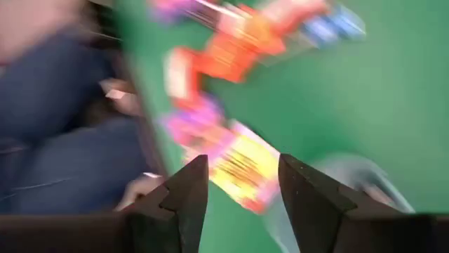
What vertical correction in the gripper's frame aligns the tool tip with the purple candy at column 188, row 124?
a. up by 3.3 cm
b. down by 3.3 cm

b

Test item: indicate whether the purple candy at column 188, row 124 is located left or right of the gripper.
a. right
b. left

b

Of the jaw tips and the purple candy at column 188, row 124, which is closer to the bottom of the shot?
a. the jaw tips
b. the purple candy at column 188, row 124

a

